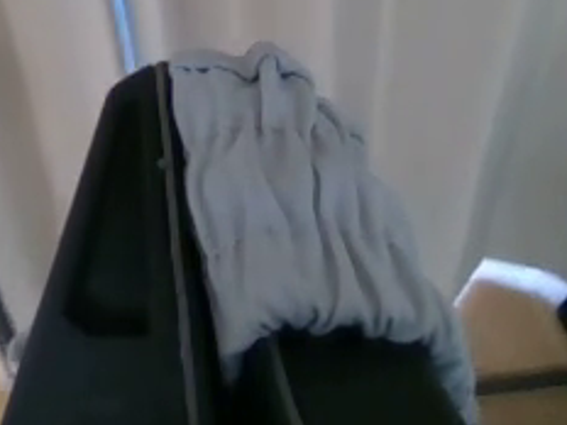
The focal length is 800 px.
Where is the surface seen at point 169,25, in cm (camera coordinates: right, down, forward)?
(-11.3, -18.6, 77.1)

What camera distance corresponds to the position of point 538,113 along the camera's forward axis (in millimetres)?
1032

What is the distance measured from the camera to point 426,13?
86.4cm

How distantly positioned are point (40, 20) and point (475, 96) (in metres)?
0.50

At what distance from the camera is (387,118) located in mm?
993

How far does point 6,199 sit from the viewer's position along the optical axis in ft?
3.13

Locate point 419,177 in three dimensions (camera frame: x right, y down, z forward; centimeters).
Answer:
(16.7, -4.8, 107.0)

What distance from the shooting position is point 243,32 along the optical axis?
0.86 metres

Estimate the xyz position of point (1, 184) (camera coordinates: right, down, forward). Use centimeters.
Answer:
(-34.5, -3.3, 93.3)

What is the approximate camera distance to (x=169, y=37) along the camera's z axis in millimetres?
778

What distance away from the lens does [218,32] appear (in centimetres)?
82.9

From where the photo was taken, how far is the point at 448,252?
1190mm

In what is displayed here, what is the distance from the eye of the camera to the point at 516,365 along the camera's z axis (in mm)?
1276
